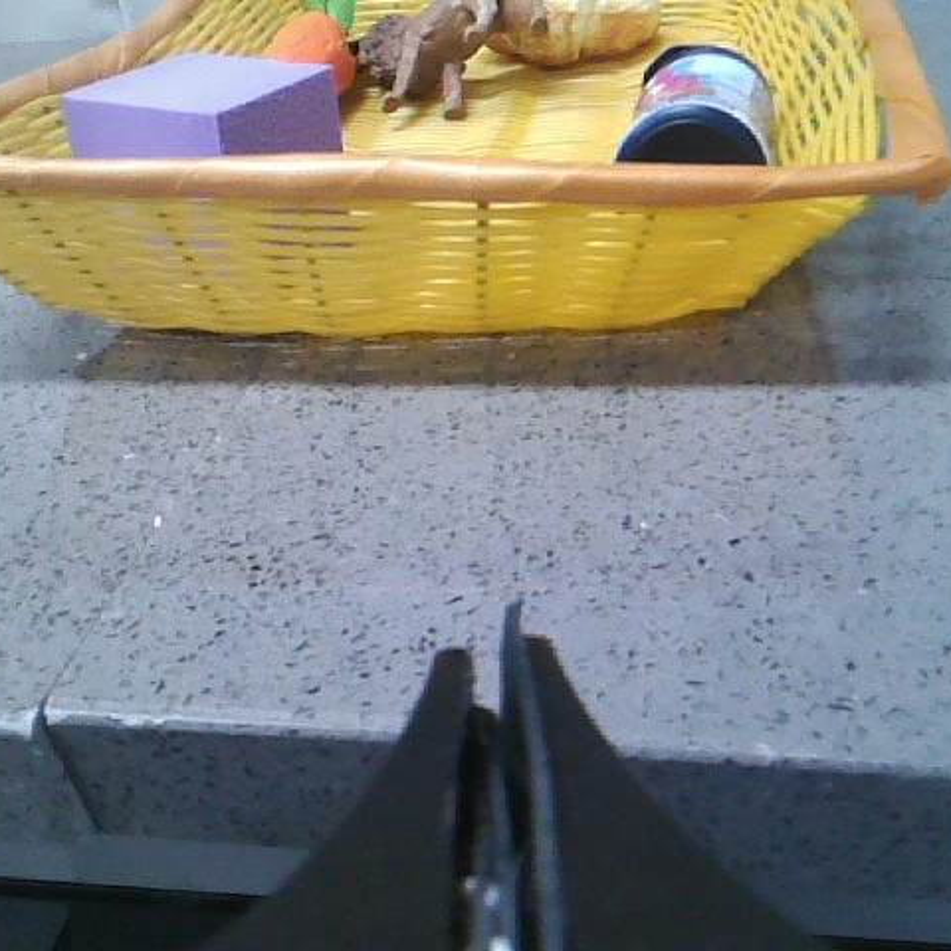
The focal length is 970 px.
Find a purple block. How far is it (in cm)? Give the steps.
Pixel: (191, 104)
Edge pixels: (64, 107), (335, 102)
Apparent span = sqrt((335 - 64)^2 + (107 - 102)^2) = 271 px
Real span ≈ 8.1 cm
Depth = focal length * real span / apparent span = 970 * 8.1 / 271 = 29.0 cm
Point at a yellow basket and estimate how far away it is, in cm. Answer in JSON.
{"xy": [494, 218], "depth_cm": 24.1}
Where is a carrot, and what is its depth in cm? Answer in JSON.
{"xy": [314, 38], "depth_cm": 45.3}
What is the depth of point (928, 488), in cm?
22.6
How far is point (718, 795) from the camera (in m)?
0.175
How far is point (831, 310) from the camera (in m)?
0.297
